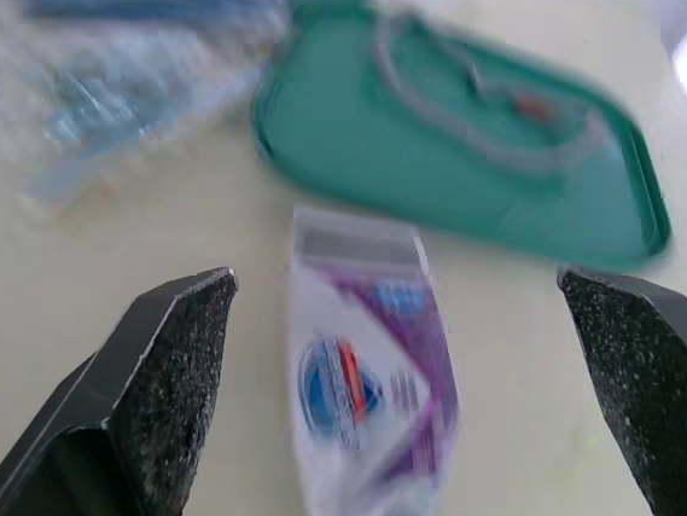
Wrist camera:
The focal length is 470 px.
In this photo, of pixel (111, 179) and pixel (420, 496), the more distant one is pixel (111, 179).
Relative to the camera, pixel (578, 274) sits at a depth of 0.09 m.
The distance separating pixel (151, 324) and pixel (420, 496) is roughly 0.12 m.
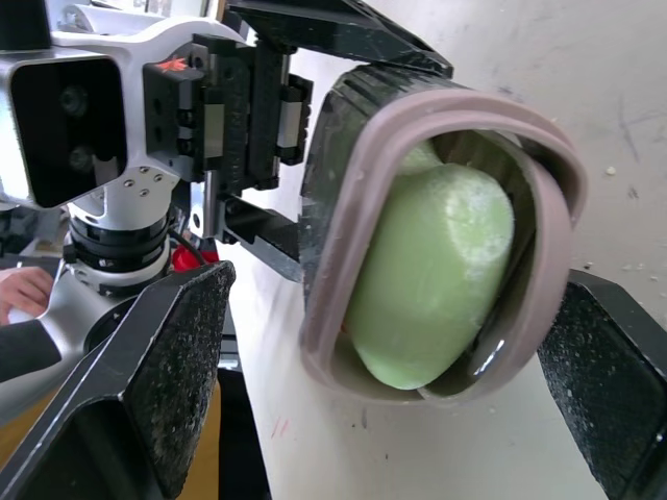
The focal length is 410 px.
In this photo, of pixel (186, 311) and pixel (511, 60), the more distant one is pixel (511, 60).
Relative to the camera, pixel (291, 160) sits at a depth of 0.16 m.
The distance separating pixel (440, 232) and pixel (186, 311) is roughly 0.05 m.
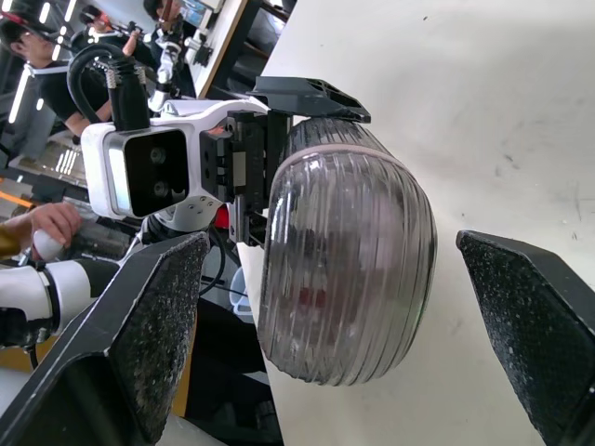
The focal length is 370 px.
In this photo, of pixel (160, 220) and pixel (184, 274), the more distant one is pixel (160, 220).
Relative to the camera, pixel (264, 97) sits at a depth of 0.19 m.
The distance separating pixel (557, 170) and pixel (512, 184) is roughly 0.02 m.
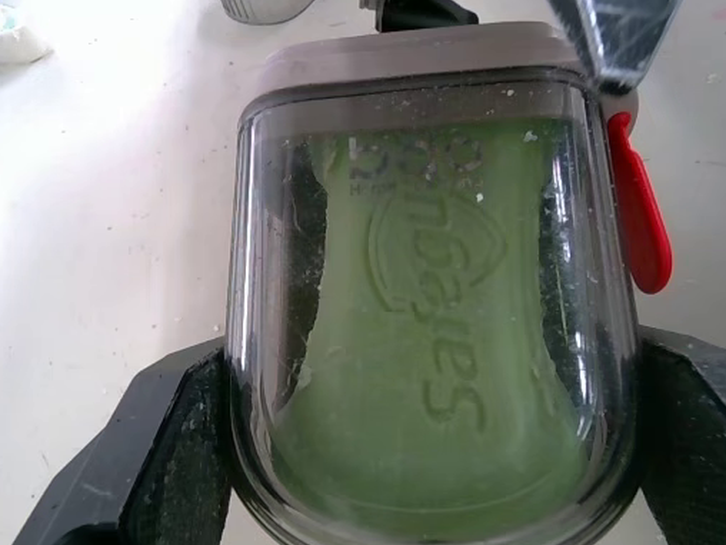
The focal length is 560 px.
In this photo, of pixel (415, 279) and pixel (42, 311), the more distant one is pixel (42, 311).
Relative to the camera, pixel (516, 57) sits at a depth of 0.09 m.
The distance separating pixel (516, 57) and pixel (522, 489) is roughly 0.07 m.
